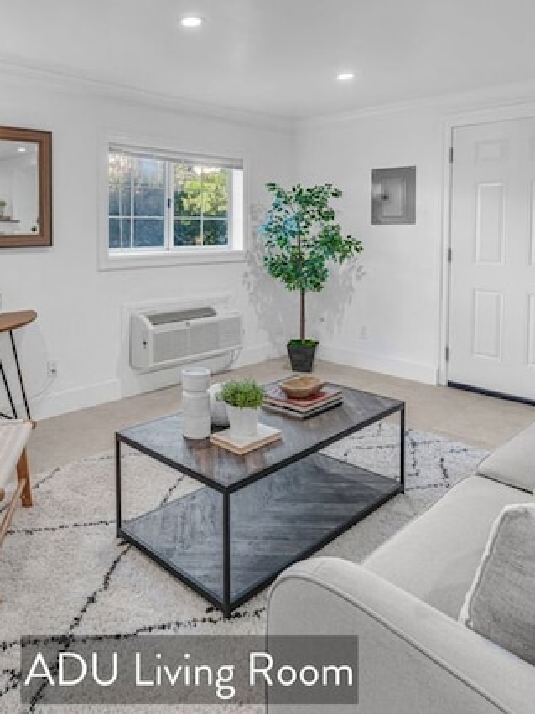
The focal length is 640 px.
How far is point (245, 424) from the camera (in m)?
2.33
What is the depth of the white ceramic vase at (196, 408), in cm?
238.3
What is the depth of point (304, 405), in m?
2.74
